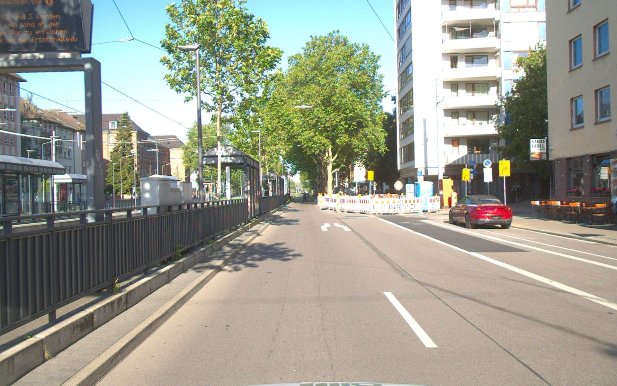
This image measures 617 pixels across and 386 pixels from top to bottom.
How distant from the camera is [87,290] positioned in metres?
5.50

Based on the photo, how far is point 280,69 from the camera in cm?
1550

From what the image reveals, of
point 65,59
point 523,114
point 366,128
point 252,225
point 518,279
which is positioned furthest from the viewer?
point 366,128

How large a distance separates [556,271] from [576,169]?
21381mm

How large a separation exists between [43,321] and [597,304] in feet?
22.8

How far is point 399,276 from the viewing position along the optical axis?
375 inches

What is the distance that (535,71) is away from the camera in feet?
132

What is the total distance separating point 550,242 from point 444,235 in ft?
11.3

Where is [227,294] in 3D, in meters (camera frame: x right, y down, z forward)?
(-1.30, 1.51, 7.82)

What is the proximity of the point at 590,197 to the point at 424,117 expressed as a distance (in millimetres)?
30928

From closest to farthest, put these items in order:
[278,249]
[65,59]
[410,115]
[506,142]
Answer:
[65,59] → [278,249] → [506,142] → [410,115]

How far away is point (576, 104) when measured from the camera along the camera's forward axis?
2884 cm

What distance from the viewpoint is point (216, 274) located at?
949 centimetres

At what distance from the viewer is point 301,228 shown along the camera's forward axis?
22.0 metres

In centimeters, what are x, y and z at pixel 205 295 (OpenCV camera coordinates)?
(-160, 149, 771)

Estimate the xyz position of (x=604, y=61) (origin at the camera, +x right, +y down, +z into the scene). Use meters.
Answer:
(12.53, -5.26, 22.31)

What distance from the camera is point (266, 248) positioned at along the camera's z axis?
14.1m

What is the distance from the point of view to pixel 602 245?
1523 centimetres

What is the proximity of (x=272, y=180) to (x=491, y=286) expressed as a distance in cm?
4020

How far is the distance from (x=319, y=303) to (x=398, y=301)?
44.9 inches

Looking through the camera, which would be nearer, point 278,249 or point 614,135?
point 278,249

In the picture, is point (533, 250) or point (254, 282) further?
point (533, 250)
